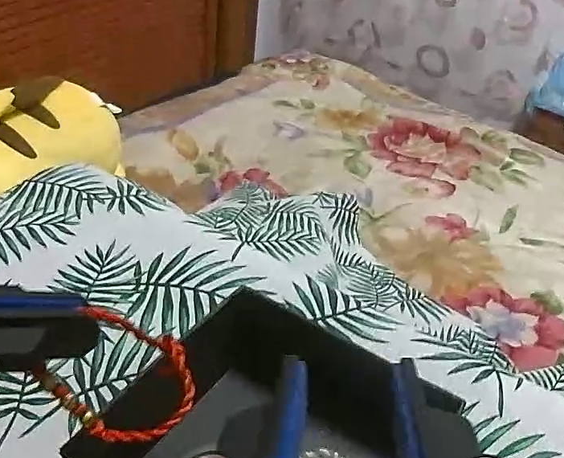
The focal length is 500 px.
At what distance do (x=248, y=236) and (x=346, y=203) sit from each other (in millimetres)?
194

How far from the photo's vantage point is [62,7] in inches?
35.27

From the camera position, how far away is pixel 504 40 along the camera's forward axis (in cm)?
174.6

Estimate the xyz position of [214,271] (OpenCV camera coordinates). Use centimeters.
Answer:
(-4.8, 2.9, 34.4)

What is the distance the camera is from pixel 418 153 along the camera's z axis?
1.114 metres

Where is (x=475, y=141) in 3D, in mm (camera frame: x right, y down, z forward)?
(485, -228, 1179)

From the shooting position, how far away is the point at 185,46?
4.181 feet

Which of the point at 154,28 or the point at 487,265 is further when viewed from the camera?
the point at 154,28

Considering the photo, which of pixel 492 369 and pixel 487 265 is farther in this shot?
pixel 487 265

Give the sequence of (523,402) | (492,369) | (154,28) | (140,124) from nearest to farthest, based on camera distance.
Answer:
(523,402) < (492,369) < (140,124) < (154,28)

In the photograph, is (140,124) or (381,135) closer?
(140,124)

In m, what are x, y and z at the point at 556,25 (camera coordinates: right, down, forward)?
(1.038, -0.816, 1.601)

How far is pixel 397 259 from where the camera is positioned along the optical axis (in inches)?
30.71

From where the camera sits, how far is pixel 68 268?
0.343m

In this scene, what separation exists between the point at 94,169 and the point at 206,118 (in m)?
0.660

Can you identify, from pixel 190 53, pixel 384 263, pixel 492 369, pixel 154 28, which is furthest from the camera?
pixel 190 53

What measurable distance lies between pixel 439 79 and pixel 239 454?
6.955 feet

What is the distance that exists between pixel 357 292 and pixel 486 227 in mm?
355

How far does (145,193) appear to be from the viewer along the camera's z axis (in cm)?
42.1

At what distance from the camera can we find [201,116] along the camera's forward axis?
3.507 feet

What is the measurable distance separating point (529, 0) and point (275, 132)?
1278 millimetres

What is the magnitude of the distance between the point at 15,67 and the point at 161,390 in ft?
2.942

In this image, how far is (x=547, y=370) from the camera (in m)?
0.548
